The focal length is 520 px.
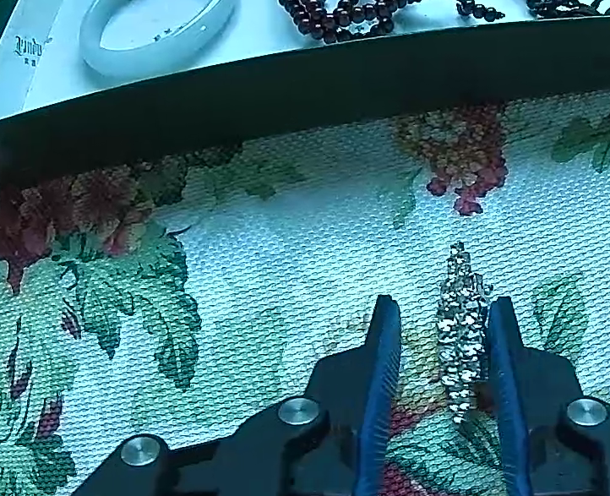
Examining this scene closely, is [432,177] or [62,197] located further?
[62,197]

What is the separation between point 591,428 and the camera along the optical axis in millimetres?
69

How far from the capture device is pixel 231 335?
5.44 inches

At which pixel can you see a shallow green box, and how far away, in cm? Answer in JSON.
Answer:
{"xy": [362, 89], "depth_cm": 14.2}

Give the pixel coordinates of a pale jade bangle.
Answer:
[160, 13]

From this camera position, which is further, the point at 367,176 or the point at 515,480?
the point at 367,176

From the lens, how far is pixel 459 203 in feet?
0.460

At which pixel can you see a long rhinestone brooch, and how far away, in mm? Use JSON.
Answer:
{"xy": [463, 317], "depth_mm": 124}

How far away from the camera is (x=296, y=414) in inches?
3.34

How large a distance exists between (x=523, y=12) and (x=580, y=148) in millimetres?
61

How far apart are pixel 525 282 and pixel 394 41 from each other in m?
0.072

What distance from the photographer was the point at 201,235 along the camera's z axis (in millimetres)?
152

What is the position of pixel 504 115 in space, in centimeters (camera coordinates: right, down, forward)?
(6.1, -4.1, 14.9)

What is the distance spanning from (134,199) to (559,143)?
0.440 ft

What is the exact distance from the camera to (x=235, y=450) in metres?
0.078

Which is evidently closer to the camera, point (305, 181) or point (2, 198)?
point (305, 181)

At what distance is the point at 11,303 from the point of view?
0.156 metres

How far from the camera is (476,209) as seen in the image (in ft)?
0.453

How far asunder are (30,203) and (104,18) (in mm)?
85

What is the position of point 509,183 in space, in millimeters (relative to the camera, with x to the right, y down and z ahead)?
(58, -18, 140)
